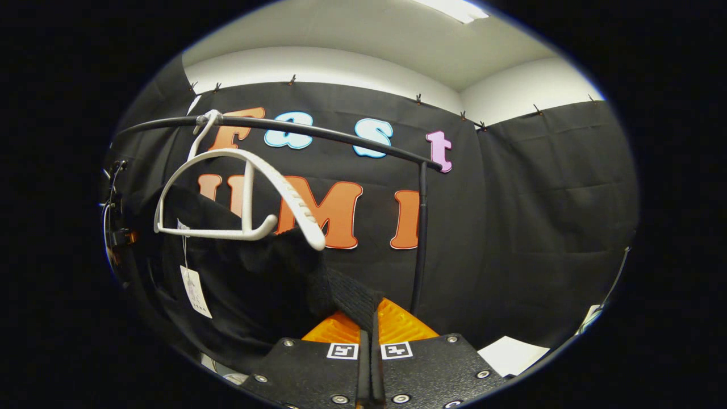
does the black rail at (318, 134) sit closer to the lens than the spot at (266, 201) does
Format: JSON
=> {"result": true}
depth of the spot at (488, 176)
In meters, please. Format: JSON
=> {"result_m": 1.013}
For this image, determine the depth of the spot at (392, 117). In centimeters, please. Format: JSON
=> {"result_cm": 92.6}
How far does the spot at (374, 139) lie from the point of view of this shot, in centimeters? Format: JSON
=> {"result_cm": 87.8}
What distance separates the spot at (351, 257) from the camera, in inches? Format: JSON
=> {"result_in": 30.7}
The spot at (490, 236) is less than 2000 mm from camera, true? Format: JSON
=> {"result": true}
